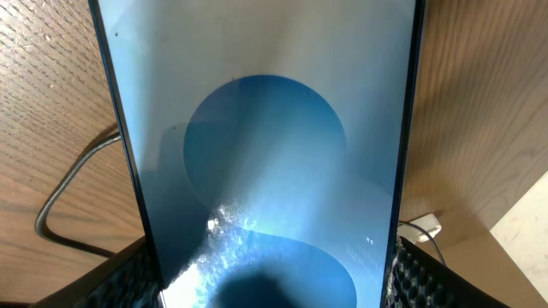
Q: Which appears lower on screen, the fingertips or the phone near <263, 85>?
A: In the photo, the fingertips appear lower than the phone near <263, 85>.
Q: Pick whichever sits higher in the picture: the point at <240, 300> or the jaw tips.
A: The jaw tips are higher in the picture.
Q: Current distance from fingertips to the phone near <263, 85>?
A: 2.3 inches in a straight line.
